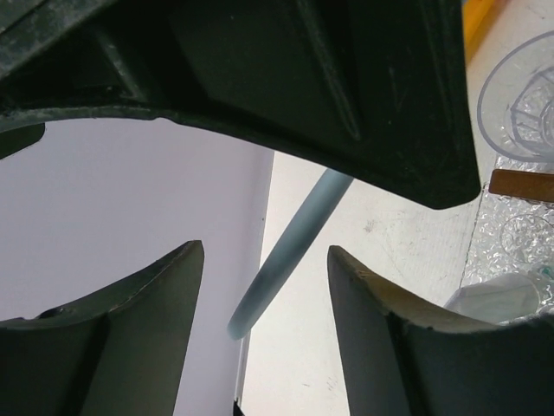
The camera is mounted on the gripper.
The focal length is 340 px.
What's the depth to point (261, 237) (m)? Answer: That's 0.690m.
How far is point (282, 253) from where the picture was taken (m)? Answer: Approximately 0.113m.
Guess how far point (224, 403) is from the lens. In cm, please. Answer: Roughly 78.1cm from the viewpoint.
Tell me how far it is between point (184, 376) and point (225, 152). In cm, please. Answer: About 46.8cm, straight-line.
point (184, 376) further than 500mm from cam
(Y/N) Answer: Y.
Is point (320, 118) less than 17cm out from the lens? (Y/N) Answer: Y.
